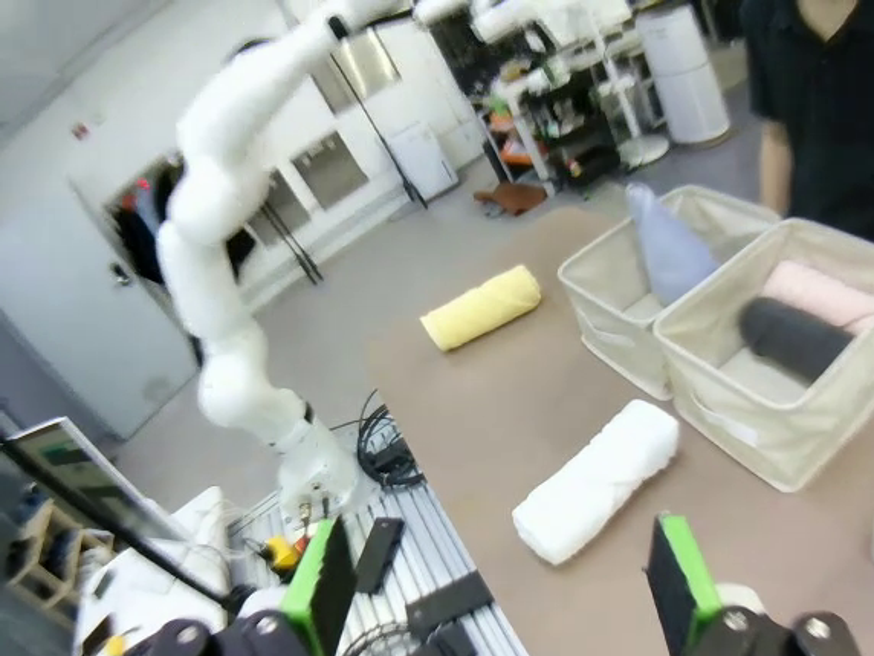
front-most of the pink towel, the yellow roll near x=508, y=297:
The pink towel.
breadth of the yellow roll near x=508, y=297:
8.2cm.
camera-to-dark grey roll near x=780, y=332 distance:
64.2cm.
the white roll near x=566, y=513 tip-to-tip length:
22.0cm.
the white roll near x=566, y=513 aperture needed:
7.8cm.
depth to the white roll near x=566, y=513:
59.5cm.
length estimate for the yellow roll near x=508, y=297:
20.9cm.
